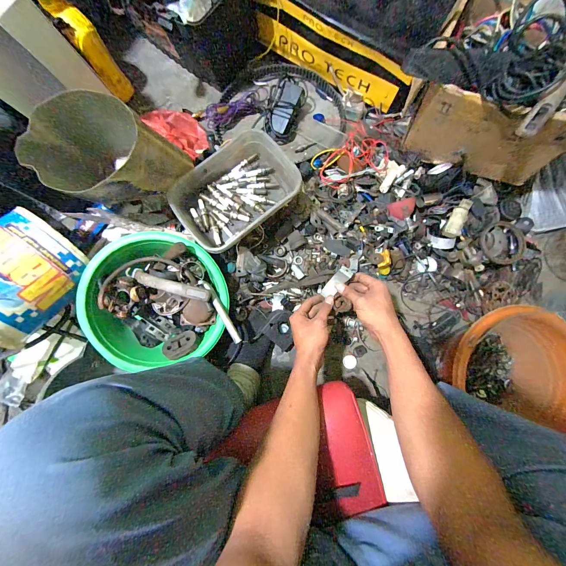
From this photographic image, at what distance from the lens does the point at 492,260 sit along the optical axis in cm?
60.0

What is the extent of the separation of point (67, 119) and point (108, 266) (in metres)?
0.259

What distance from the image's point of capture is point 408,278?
0.648 metres

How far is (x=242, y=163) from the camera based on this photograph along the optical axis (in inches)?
23.80

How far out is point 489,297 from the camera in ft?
2.012

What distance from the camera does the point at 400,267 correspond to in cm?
64.1

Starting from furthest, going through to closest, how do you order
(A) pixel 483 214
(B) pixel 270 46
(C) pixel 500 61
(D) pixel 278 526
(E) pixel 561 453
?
(B) pixel 270 46, (A) pixel 483 214, (C) pixel 500 61, (E) pixel 561 453, (D) pixel 278 526

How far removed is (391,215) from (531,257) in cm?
32.9

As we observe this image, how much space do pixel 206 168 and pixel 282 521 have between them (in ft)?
1.875

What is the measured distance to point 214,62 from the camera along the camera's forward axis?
613 millimetres

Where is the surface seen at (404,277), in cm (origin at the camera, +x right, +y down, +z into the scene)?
(28.2, -1.3, 64.1)

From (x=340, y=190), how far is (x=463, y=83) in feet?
0.878

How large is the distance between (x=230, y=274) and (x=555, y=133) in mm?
643

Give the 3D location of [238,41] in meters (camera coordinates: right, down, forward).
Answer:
(-0.099, -0.542, 0.619)

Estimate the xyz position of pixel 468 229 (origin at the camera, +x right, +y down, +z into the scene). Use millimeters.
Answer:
(400, -116, 595)

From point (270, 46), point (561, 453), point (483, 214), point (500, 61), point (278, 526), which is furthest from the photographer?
point (270, 46)

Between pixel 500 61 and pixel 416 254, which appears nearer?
pixel 500 61

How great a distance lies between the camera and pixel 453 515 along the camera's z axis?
31.1 centimetres

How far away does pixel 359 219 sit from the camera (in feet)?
2.031

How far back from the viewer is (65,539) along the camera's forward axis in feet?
0.643

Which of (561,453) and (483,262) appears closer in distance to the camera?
(561,453)

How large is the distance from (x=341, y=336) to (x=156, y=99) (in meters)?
0.750
